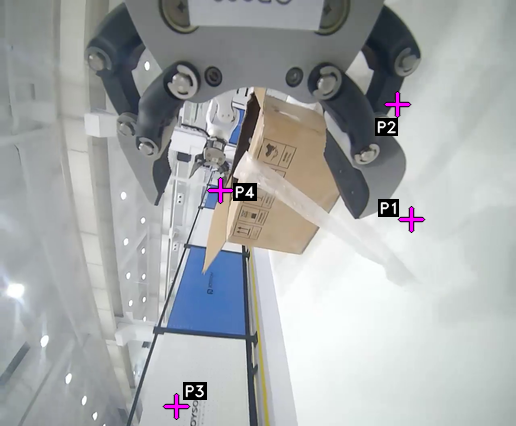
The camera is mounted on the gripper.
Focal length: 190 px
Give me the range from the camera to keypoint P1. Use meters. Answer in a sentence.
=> The depth of keypoint P1 is 0.19 m.
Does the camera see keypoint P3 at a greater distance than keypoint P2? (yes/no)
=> Yes.
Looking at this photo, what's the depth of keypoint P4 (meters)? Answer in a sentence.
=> The distance from the camera to keypoint P4 is 5.62 m.
